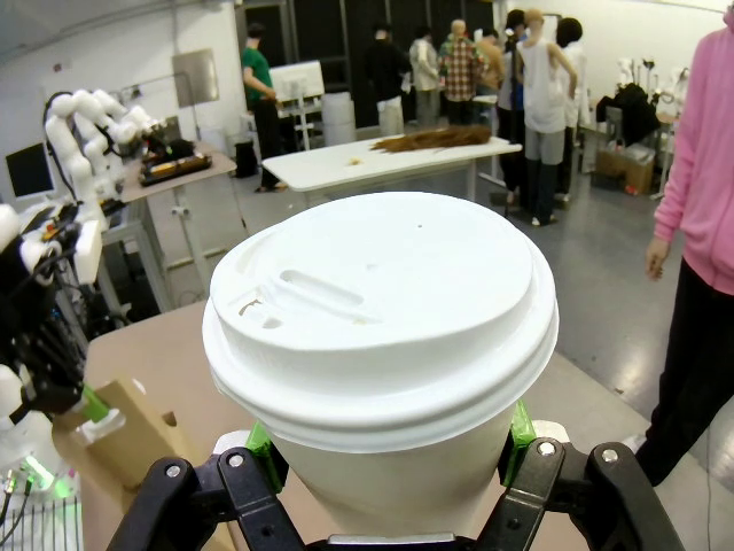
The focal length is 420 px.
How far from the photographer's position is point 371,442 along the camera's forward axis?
2.71 inches

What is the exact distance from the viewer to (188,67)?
5.040m

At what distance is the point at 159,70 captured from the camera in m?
4.844

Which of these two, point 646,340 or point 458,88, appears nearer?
point 646,340

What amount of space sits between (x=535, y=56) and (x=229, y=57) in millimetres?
4701

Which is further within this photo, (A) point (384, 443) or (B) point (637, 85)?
(B) point (637, 85)

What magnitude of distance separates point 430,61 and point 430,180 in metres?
1.868

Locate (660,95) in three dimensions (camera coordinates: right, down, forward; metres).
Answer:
(3.094, -1.987, 3.313)

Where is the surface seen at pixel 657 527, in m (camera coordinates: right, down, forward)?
(0.061, 0.051, 0.061)

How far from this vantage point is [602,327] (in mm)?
2014

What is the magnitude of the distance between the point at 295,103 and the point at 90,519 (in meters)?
5.060

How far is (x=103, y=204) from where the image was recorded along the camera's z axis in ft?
7.185

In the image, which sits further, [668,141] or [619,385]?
[668,141]

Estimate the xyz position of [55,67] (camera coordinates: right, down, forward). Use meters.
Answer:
(-4.239, -2.948, 3.955)

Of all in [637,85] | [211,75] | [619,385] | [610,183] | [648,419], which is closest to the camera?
[648,419]

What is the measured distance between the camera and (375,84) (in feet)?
13.551

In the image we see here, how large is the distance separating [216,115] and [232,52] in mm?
991

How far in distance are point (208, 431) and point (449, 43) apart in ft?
14.617

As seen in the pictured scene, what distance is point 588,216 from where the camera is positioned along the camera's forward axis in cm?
322.6

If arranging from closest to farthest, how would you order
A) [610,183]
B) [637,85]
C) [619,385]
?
[619,385] < [637,85] < [610,183]

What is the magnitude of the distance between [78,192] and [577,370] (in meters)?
2.522

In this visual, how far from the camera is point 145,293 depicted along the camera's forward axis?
255.2 centimetres

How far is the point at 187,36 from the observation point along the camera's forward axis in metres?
4.827
